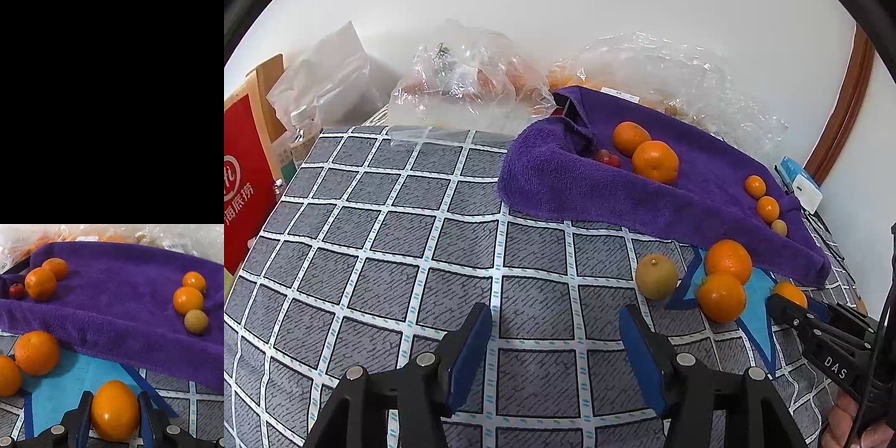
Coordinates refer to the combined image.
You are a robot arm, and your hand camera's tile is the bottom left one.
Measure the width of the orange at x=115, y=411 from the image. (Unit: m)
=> 0.029
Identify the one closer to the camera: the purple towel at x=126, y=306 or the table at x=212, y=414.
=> table
